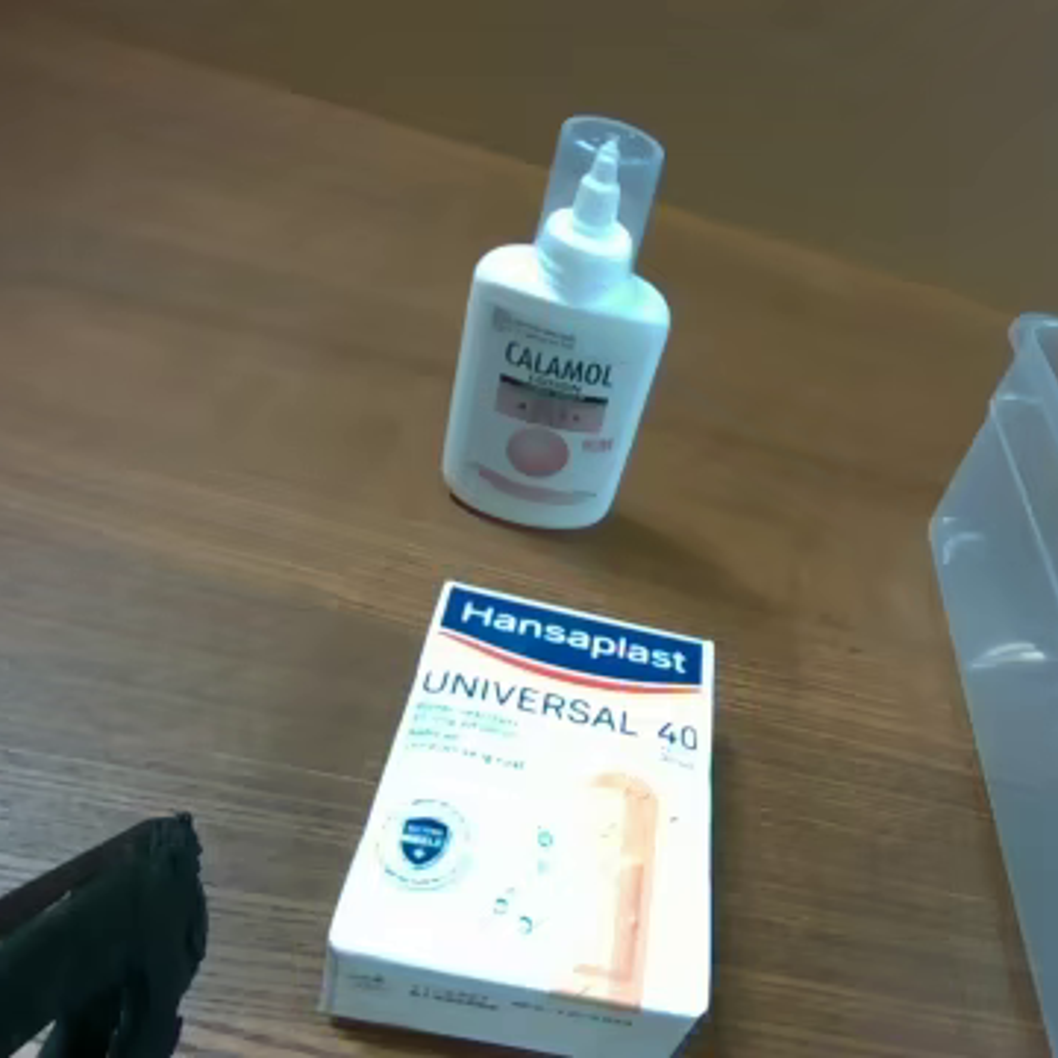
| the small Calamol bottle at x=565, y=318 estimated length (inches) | 5.4 |
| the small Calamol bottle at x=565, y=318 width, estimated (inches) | 2.4 |
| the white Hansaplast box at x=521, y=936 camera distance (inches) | 8.0 |
